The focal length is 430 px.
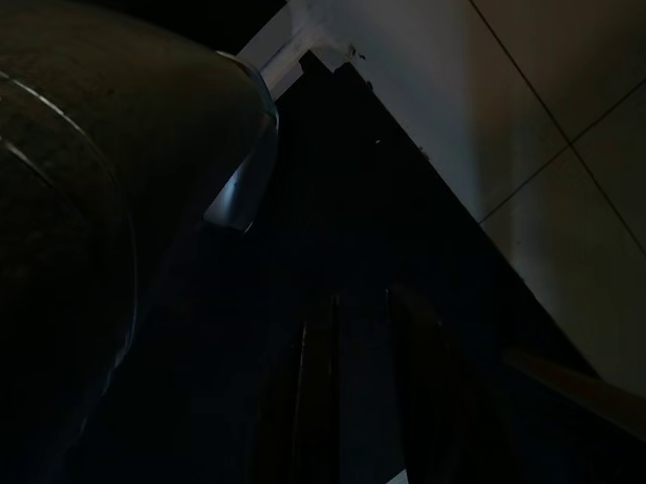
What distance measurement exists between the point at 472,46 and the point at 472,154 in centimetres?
15.1

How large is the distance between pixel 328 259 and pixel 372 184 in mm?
129

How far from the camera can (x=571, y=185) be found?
2.166 feet

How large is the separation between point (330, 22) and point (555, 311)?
0.575 metres

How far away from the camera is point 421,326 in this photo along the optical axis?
0.278ft

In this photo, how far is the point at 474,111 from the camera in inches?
24.10

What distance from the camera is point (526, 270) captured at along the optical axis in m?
0.682

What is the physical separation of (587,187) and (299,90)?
476mm

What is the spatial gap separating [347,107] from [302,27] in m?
0.120

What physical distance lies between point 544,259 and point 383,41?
42.4 centimetres

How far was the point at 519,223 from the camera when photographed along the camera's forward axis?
2.175 ft

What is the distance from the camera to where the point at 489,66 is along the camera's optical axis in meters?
0.601

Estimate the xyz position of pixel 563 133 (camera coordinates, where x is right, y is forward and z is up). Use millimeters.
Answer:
(367, 639, 166)

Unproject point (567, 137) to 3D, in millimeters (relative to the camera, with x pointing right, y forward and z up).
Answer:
(375, 642, 160)

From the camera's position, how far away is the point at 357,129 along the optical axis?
1.956ft

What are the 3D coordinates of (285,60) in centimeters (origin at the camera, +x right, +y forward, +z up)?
(-5.1, 56.7, 24.6)

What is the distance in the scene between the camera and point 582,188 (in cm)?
66.4

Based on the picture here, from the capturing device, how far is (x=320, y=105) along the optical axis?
58.4cm
